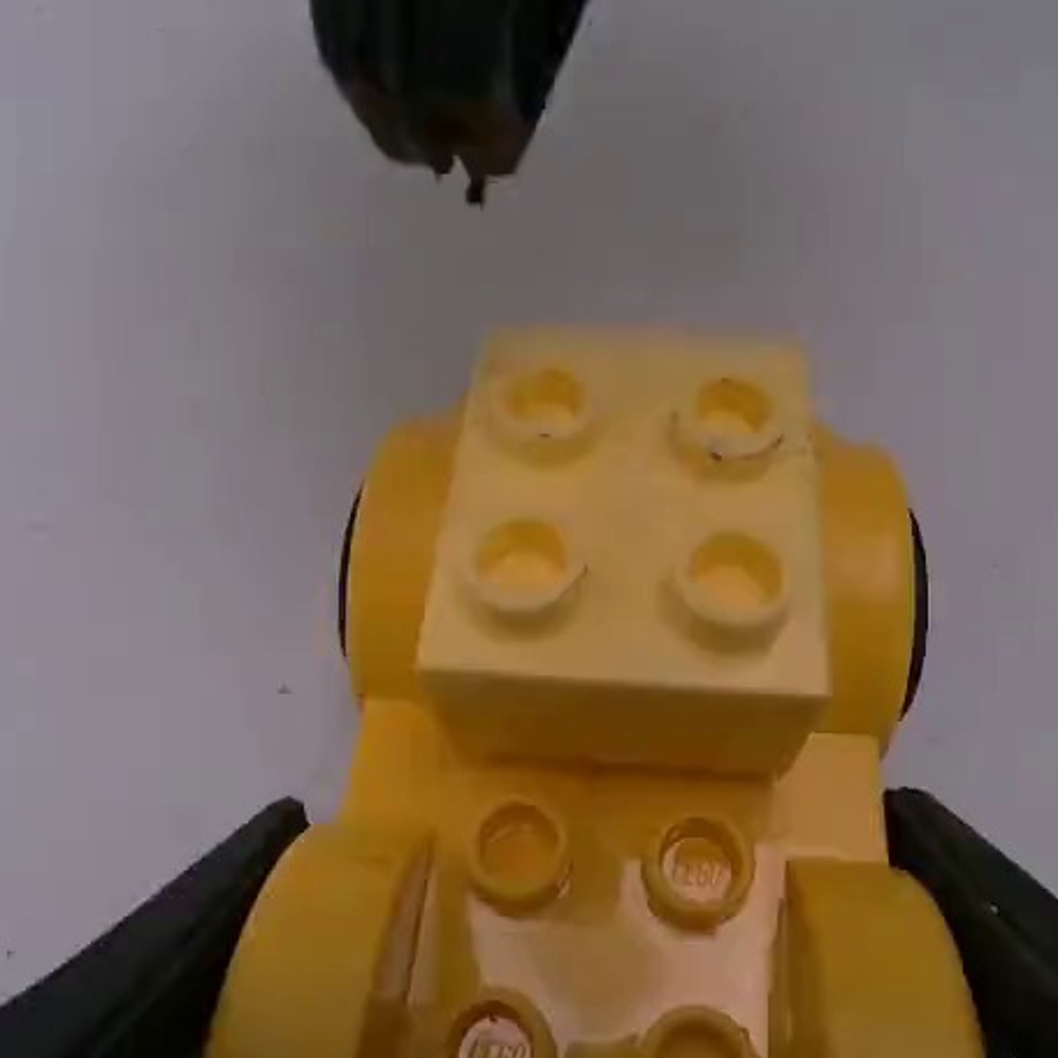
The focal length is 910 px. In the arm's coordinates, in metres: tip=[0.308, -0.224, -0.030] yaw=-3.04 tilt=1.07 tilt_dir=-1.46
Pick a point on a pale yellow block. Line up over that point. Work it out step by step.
Pale yellow block: at (632, 544)
Spot straight below the gripper: (597, 845)
Error right in the picture ≈ 0.004 m
Error up in the picture ≈ 0.016 m
Picture right, in the arm's axes = (cos(yaw), sin(yaw)) = (cos(-3.04), sin(-3.04)) = (-0.995, -0.101)
Picture up, in the arm's axes = (-sin(yaw), cos(yaw)) = (0.101, -0.995)
Move = error right * picture right + error up * picture up = 0.004 * (-0.995, -0.101) + 0.016 * (0.101, -0.995) = (-0.002, -0.016) m
Goal = tip + move = (0.308, -0.224) + (-0.002, -0.016) = (0.306, -0.240) m
Length of the move = sqrt((-0.002)^2 + (-0.016)^2) = 0.016 m
Already lined up (within 0.02 m)? 0.016 < 0.02, so yes
